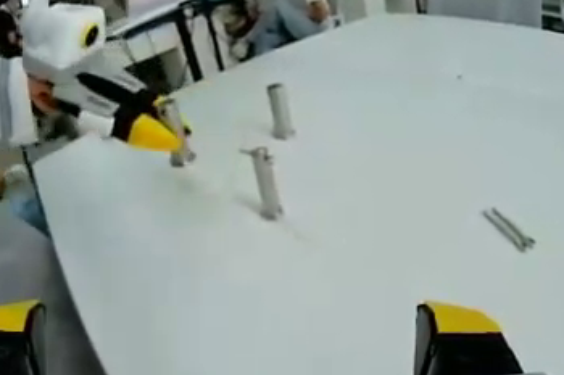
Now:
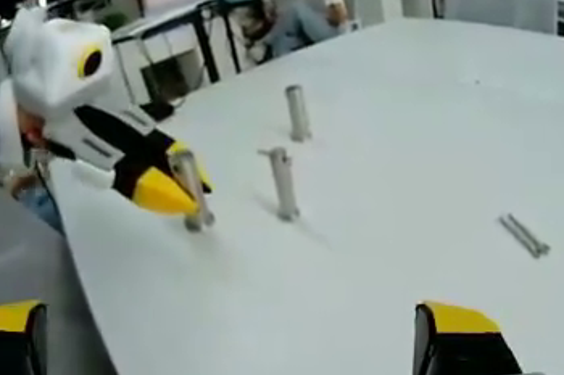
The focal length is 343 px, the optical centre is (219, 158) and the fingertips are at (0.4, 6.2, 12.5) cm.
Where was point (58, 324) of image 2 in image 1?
[53, 325]
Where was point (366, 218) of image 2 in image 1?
[350, 215]
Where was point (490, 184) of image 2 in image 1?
[473, 178]
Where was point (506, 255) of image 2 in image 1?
[492, 249]
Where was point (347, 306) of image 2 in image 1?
[333, 304]
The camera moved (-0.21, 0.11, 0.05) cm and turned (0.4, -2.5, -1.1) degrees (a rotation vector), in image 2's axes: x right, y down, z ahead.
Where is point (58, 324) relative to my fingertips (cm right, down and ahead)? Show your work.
Match in image 1: (53, 325)
Lens distortion: too large to triangulate
Estimated depth ~ 23.1 cm
Right of the camera ~ -13.0 cm
Down from the camera ~ 13.4 cm
Offset = (right, down, depth) - fingertips = (-13.0, 13.4, 23.1) - (0.4, 6.2, 12.5) = (-13.4, 7.2, 10.6) cm
Between the fingers? no
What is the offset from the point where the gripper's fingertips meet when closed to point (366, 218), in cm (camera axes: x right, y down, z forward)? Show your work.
Match in image 1: (350, 215)
Lens distortion: too large to triangulate
Estimated depth ~ 25.6 cm
Right of the camera ~ 11.8 cm
Down from the camera ~ 4.8 cm
Offset = (right, down, depth) - fingertips = (11.8, 4.8, 25.6) - (0.4, 6.2, 12.5) = (11.4, -1.4, 13.1) cm
Between the fingers? no
